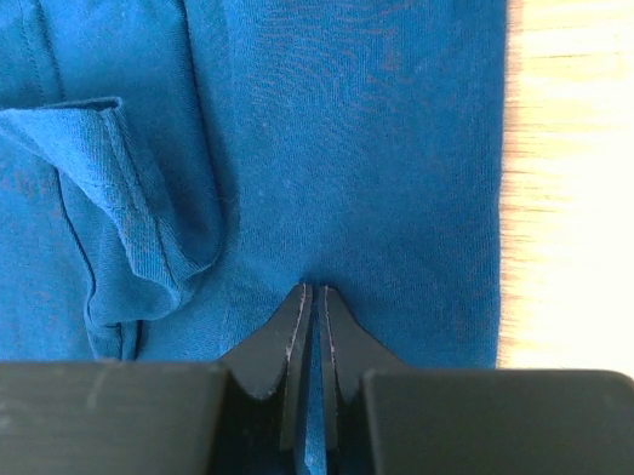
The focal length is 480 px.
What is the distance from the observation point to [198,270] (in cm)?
13.8

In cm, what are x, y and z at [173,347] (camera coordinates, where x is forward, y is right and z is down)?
(17.8, -5.4, 4.1)

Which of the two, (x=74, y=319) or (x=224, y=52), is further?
(x=74, y=319)

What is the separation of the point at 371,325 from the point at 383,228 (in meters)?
0.030

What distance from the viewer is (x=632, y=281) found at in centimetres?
11.6

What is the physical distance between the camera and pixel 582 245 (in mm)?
118

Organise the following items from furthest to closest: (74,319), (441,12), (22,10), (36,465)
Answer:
1. (74,319)
2. (22,10)
3. (441,12)
4. (36,465)

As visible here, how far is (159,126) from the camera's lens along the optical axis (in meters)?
0.145

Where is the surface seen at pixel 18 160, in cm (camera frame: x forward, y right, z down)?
(17.9, -11.3, -2.9)

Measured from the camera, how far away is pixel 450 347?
0.136 m

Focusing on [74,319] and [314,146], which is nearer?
[314,146]

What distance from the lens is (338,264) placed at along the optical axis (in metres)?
0.141

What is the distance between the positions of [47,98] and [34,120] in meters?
0.046

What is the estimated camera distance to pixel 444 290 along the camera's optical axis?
13.3 cm

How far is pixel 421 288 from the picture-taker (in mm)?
135

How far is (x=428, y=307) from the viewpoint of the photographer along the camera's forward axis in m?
0.135

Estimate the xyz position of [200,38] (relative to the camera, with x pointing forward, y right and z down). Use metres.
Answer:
(0.139, -0.034, -0.058)

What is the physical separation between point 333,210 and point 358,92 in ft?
0.108

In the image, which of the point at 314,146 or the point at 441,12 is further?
the point at 314,146

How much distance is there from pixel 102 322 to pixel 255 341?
98 millimetres

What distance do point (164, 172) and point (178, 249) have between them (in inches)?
1.09

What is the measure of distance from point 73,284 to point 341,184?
0.393ft

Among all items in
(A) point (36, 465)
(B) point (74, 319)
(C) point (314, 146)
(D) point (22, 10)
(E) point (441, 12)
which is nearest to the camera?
(A) point (36, 465)
